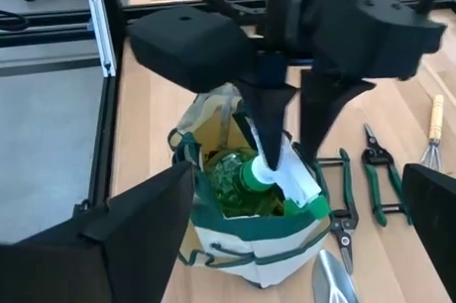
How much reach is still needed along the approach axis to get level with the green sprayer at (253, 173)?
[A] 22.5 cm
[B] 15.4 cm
B
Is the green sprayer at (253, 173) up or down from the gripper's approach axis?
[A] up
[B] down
B
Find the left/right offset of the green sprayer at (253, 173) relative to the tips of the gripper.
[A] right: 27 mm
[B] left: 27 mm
B
